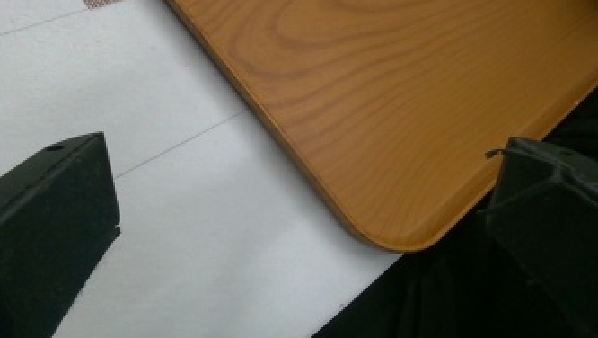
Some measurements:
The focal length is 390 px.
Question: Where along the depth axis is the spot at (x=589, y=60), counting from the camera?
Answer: 315 mm.

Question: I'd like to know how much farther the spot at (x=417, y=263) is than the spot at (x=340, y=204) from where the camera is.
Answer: 64 mm.

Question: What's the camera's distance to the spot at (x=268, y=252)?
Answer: 178 mm.

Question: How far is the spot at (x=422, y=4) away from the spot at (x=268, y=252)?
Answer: 210 mm.

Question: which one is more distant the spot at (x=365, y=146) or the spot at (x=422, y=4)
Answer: The spot at (x=422, y=4).

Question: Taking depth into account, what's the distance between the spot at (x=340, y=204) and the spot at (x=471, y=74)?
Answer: 145 mm.

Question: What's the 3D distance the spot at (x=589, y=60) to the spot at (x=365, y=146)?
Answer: 224 mm.

